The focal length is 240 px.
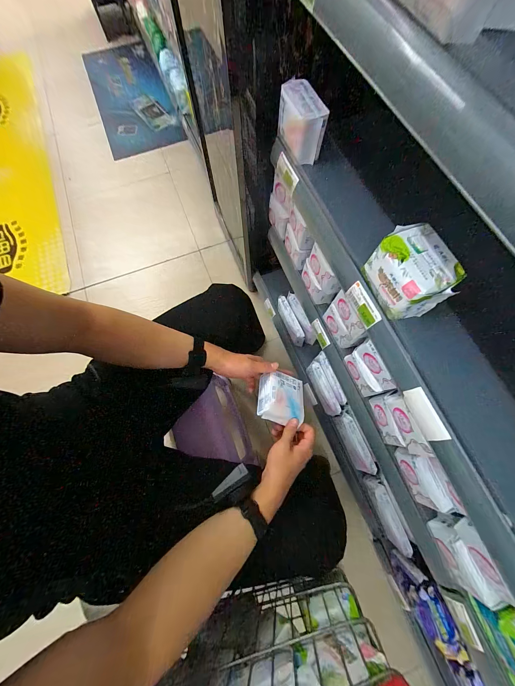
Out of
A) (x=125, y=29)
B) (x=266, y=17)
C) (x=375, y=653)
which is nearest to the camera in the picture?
(x=375, y=653)

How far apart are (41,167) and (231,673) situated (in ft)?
7.143

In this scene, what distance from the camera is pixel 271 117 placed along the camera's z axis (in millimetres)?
614

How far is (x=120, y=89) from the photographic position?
145.0cm

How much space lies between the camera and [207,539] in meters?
0.360

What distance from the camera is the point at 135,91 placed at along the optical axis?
144.3 centimetres

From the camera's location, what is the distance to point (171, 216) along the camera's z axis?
134.3 cm

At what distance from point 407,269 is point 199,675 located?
62.2 centimetres

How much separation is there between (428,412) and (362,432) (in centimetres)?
35.2

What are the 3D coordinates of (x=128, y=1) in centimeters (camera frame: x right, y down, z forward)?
(-71.6, -190.4, 135.7)

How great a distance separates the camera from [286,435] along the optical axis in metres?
0.455

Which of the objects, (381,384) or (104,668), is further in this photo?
(381,384)

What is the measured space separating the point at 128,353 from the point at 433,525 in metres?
0.698

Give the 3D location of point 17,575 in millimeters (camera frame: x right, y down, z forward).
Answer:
(-336, 326, 340)

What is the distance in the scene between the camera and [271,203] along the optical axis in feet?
2.279

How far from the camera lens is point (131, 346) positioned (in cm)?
42.6

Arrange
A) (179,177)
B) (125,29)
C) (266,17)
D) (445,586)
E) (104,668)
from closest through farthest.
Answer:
(104,668)
(266,17)
(445,586)
(179,177)
(125,29)

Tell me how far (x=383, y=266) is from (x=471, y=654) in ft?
2.816

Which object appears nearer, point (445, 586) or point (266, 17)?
point (266, 17)

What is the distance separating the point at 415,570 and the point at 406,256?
766 millimetres

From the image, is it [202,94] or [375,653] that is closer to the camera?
[375,653]

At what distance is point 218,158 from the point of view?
1016mm

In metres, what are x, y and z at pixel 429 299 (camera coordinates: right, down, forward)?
(0.243, -0.061, 0.344)
